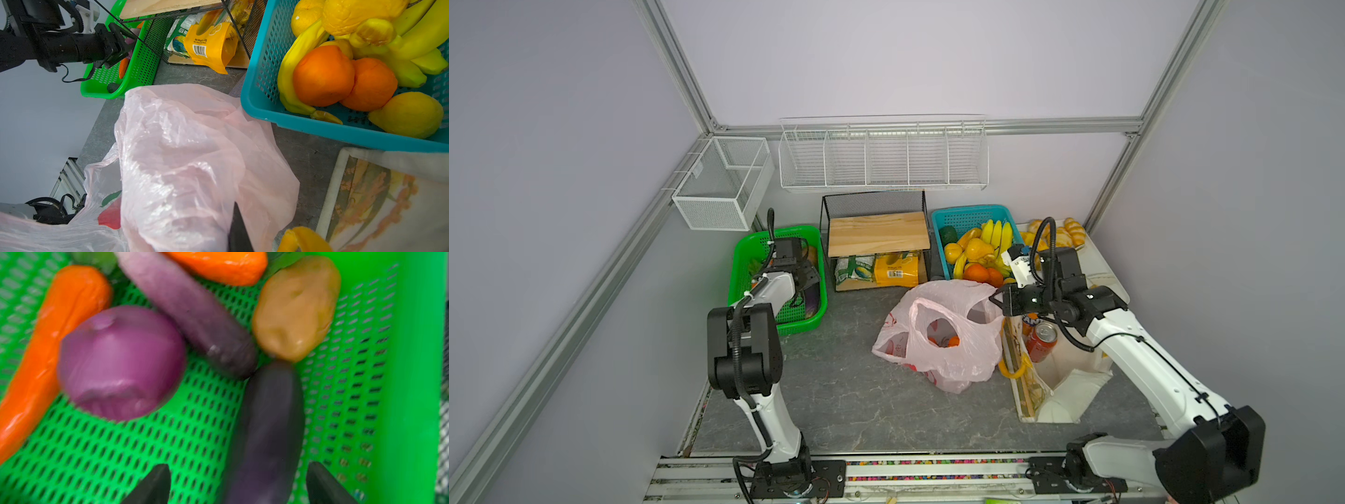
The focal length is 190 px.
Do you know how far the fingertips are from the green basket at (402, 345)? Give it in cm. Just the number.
10.5
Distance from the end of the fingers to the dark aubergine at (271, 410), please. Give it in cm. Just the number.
4.7
